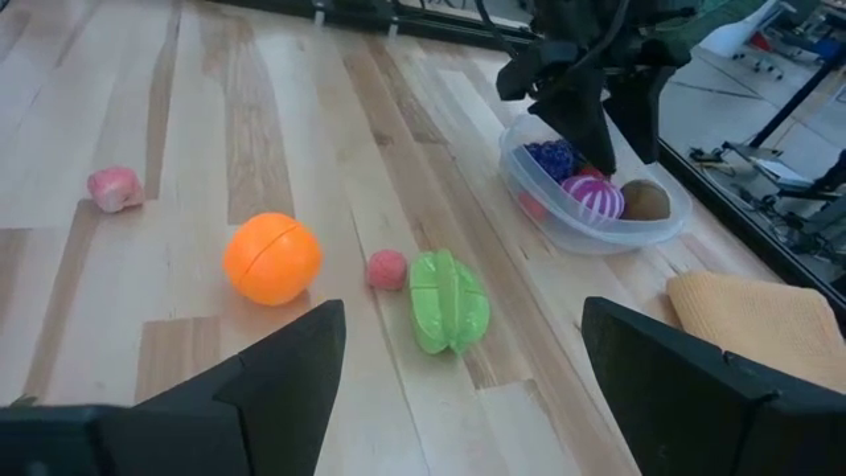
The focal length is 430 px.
- Question for the scene: gripper goes 8 centimeters ahead in its facing direction — is the green leaf near x=451, y=306 still beyond it? Answer yes or no.
- yes
